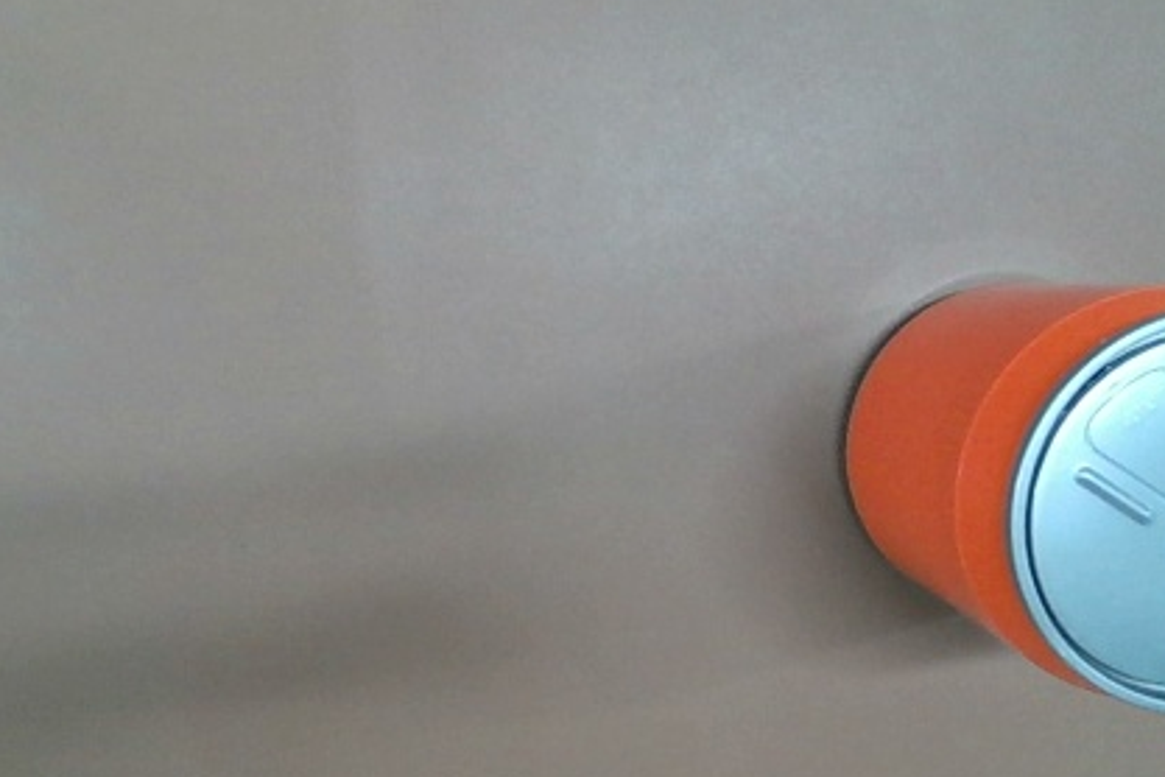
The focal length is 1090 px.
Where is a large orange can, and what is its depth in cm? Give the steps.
Pixel: (1149, 479)
Endpoints: (1131, 699), (1138, 285)
Span in pixels = √((1138 - 1131)² + (699 - 285)²) = 414 px
Real span ≈ 16.8 cm
Depth = focal length × real span / span in pixels = 1090 × 16.8 / 414 = 44.2 cm
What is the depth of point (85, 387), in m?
0.619
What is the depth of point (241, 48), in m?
0.589
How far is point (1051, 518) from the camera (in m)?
0.423
